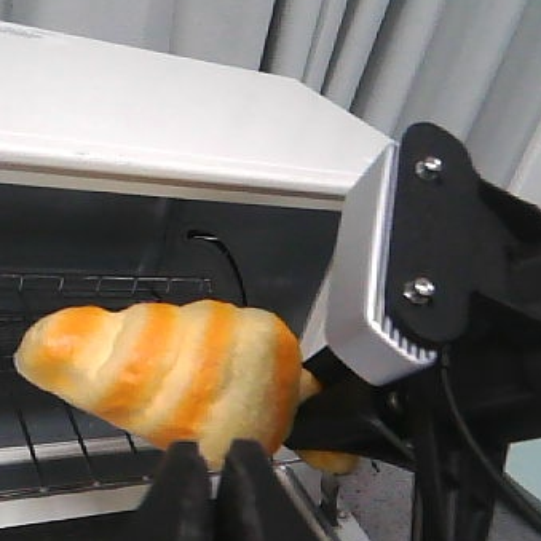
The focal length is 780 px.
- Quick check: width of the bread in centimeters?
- 6.2 cm wide.
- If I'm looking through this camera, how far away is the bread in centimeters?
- Depth: 30.9 cm.
